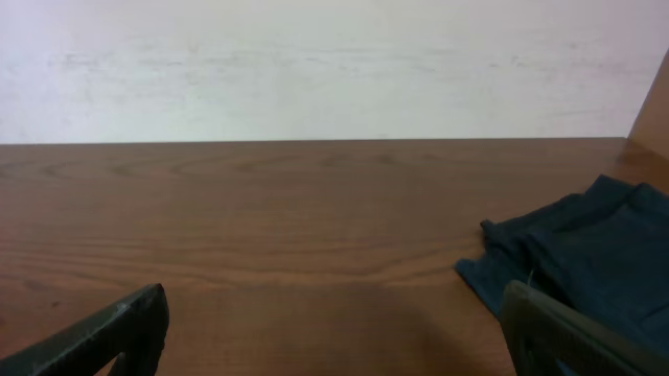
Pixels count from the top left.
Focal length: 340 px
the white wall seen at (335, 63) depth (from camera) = 55.0 centimeters.
